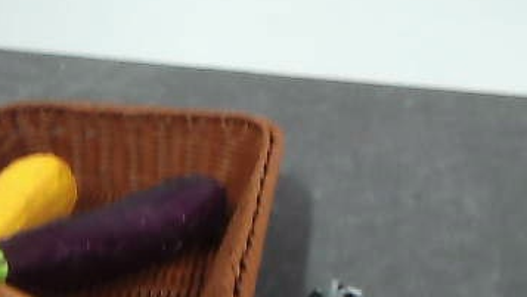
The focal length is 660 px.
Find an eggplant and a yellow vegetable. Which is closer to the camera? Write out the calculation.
Eggplant: pixel (95, 246), depth ~ 33.2 cm
Yellow vegetable: pixel (33, 192), depth ~ 36.8 cm
Compare the depths: 33.2 < 36.8
Closer to the camera: eggplant
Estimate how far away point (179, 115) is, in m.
0.455
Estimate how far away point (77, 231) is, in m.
0.332
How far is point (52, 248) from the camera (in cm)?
31.7
